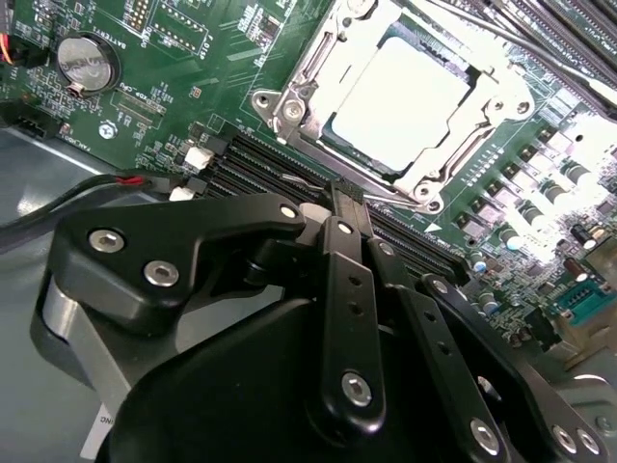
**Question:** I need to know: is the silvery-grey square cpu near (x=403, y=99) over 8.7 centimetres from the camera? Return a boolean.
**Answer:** true

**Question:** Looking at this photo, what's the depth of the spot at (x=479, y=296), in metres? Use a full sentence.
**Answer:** Along the camera's viewing axis, the spot at (x=479, y=296) is 0.216 metres out.

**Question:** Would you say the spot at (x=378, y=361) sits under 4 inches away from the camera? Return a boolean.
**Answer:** true

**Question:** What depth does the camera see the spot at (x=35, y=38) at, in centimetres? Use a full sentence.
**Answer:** The spot at (x=35, y=38) sits 14.7 centimetres from the camera.

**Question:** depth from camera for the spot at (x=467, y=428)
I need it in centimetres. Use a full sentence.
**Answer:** Relative to the camera, the spot at (x=467, y=428) sits at a depth of 6.7 centimetres.

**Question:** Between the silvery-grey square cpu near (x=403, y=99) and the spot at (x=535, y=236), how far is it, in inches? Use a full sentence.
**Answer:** From the spot at (x=535, y=236) to the silvery-grey square cpu near (x=403, y=99) it is 4.1 inches.

